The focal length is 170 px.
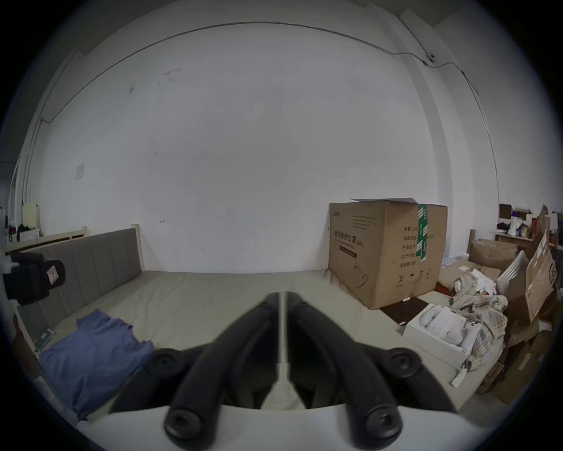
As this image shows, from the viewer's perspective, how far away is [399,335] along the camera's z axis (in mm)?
424

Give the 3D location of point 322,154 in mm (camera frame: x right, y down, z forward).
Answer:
(309, -532, 1139)

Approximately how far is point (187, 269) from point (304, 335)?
129.2 cm

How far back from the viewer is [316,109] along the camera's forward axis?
1089 millimetres

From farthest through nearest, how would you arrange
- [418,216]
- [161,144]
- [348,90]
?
[348,90] > [161,144] > [418,216]

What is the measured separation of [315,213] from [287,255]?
1.209ft

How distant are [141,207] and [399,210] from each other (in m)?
1.674

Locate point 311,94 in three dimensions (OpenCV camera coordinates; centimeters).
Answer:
(24.3, -106.1, 106.9)

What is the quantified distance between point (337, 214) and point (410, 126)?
4.427 ft

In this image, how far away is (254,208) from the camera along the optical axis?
1.131m

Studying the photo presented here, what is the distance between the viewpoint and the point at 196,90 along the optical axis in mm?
968

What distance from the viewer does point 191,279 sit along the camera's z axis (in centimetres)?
96.5

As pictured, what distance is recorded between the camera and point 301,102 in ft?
3.519

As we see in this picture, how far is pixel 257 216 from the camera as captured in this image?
1139 millimetres

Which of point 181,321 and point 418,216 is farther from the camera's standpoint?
point 418,216

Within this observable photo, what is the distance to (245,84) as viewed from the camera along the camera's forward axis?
39.80 inches

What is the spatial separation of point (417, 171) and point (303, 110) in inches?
49.33

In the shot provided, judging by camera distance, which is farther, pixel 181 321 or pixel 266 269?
pixel 266 269

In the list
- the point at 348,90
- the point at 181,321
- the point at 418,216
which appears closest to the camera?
the point at 181,321

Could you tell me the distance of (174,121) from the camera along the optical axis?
980 mm

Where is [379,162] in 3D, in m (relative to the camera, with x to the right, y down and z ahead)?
(0.831, -0.537, 1.187)

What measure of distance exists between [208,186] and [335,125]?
1.072 m

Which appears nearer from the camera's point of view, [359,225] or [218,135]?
[359,225]
